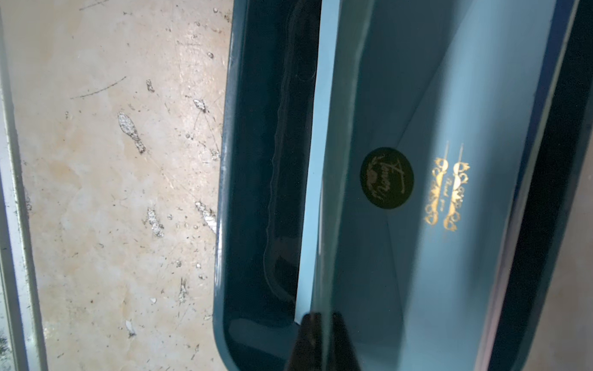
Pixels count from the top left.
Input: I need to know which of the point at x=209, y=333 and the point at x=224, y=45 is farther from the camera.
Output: the point at x=209, y=333
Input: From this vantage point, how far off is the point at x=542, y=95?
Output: 0.106 meters
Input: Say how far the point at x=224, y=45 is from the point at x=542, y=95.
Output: 0.171 meters
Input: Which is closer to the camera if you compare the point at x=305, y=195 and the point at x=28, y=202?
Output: the point at x=305, y=195
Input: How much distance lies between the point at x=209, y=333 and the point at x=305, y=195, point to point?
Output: 0.135 meters
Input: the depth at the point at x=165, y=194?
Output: 0.210 meters
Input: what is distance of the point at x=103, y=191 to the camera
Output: 0.212 meters
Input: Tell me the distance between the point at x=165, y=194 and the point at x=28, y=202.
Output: 0.099 meters
